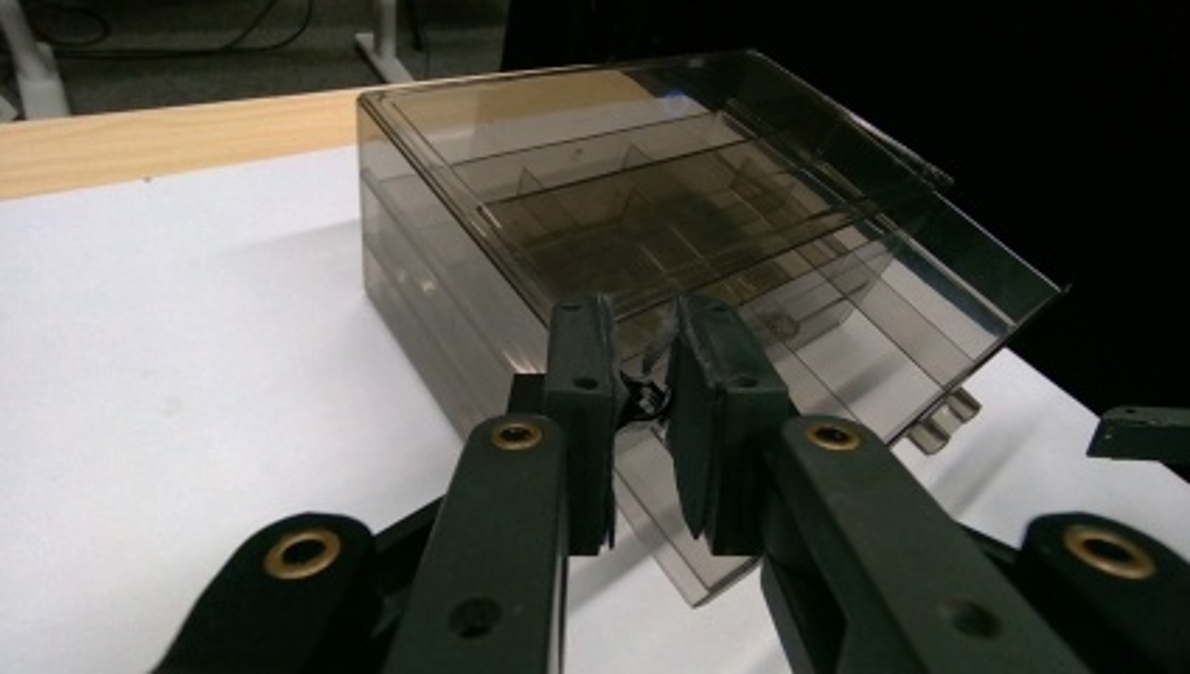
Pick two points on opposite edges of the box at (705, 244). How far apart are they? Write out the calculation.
Real size ≈ 28.2 cm
Edges: (363, 238), (1008, 250)
Size in pixels = sqrt((1008 - 363)^2 + (250 - 238)^2) = 645 px
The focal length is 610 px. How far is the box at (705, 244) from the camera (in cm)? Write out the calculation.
Distance from the camera = focal length * real size / size in pixels = 610 * 28.2 / 645 = 26.7 cm
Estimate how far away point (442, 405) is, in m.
0.254
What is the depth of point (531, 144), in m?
0.274
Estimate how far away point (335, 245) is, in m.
0.305
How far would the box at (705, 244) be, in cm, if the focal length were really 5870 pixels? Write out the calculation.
Distance from the camera = focal length * real size / size in pixels = 5870 * 28.2 / 645 = 256.6 cm
